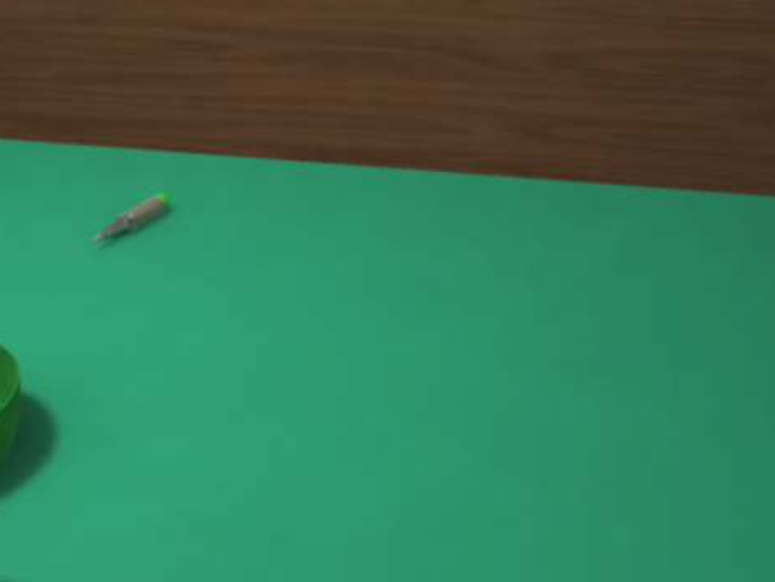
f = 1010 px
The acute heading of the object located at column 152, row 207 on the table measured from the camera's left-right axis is 66 deg.
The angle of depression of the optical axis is 26 deg.
